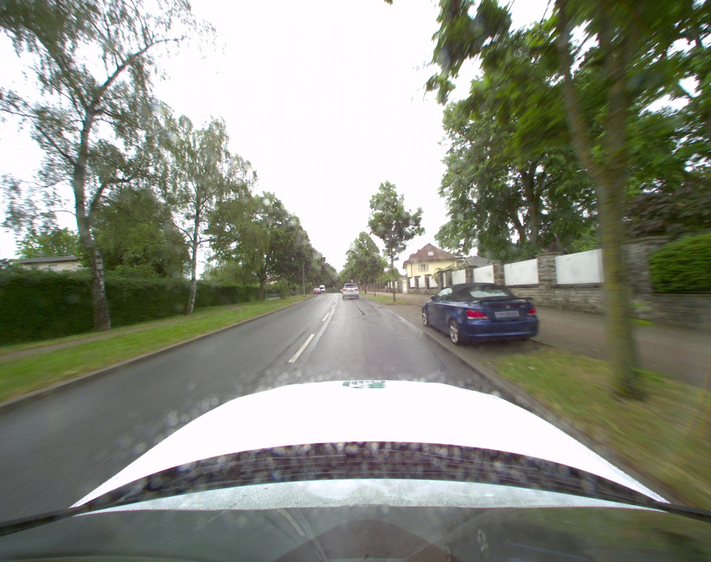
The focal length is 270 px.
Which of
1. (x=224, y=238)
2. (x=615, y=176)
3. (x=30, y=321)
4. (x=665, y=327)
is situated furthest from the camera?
(x=224, y=238)

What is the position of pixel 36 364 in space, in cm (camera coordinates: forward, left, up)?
(486, 593, -153)

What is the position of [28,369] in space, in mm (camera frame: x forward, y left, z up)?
(4531, 5654, -1518)

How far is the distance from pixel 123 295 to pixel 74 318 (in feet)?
7.38

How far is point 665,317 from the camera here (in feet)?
21.3

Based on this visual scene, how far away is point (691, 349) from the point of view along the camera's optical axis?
14.8 ft

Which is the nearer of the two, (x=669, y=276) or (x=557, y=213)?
(x=669, y=276)

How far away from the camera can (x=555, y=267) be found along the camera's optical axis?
10281 millimetres

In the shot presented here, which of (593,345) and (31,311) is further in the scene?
(31,311)

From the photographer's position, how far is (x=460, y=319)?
591cm

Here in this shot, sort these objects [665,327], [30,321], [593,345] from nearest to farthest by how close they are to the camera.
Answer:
1. [593,345]
2. [665,327]
3. [30,321]

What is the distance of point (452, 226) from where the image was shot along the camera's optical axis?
22447 millimetres

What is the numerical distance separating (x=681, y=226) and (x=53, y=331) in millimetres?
23621

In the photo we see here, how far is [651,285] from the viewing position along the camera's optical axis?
6.80 m

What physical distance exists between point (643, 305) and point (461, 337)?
5292mm

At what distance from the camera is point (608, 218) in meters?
3.19

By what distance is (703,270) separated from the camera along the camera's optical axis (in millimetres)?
5712

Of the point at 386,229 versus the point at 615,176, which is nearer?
the point at 615,176

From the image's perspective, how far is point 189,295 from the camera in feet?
69.7

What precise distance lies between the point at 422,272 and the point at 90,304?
53.5m

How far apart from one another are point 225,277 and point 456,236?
1353 inches

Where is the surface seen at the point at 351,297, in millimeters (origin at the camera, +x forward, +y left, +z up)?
(27692, 955, -1795)

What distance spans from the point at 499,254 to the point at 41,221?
1038 inches
